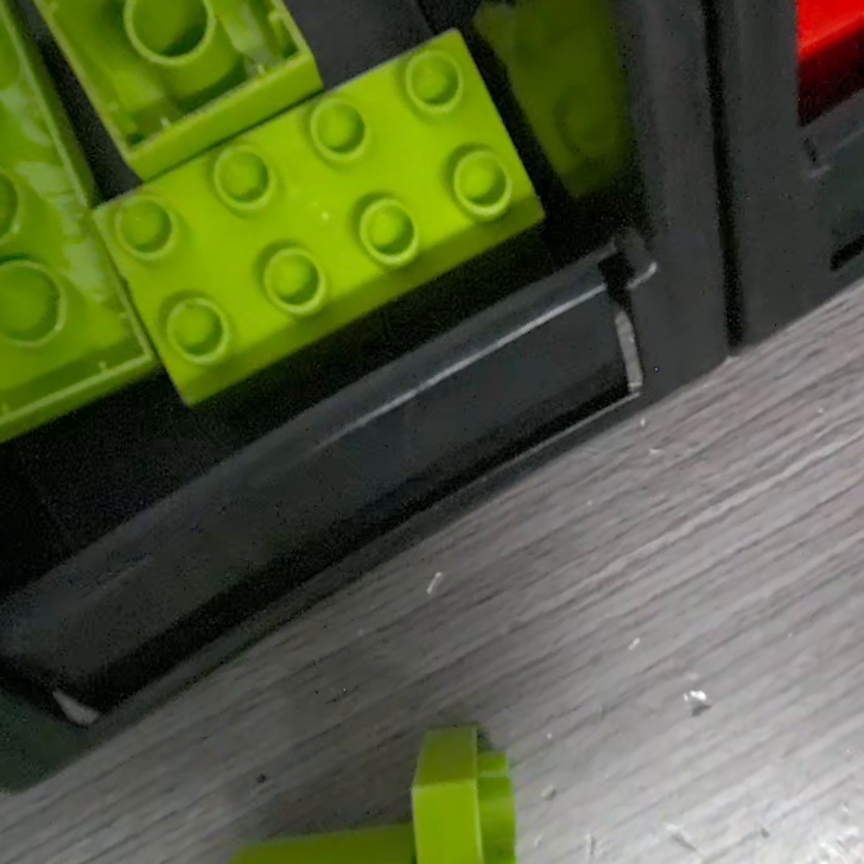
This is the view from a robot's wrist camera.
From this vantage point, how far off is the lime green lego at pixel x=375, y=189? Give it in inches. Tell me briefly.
Looks like 4.8 inches.
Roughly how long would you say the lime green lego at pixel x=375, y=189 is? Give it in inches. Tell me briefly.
I'd say 2.4 inches.
